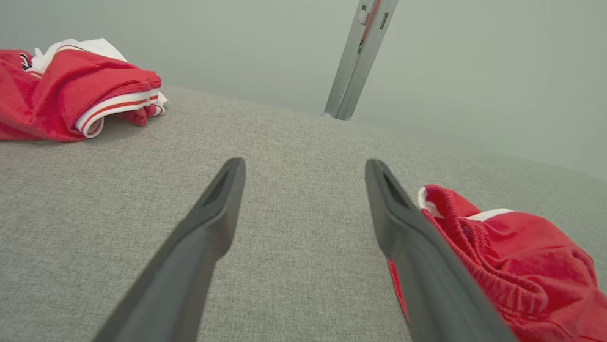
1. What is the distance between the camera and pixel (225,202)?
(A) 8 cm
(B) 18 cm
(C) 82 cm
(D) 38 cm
A
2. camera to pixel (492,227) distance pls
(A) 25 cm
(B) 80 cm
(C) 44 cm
A
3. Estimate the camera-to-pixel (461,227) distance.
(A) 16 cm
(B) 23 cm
B
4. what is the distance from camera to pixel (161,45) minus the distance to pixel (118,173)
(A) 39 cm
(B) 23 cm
A
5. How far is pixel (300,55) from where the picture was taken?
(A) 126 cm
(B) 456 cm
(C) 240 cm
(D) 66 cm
D
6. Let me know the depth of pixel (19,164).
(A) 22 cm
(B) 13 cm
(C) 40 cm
A
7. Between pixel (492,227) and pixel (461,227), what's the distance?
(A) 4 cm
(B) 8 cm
A
